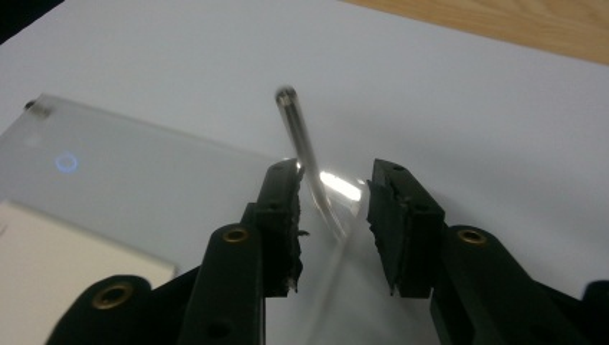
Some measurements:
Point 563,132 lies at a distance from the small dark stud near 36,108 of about 32.7 cm.
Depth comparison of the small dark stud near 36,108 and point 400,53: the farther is the small dark stud near 36,108.
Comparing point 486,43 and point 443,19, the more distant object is point 443,19.
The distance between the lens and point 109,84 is 22.8 cm.
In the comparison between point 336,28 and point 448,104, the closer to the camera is point 448,104.
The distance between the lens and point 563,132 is 13.3 cm.
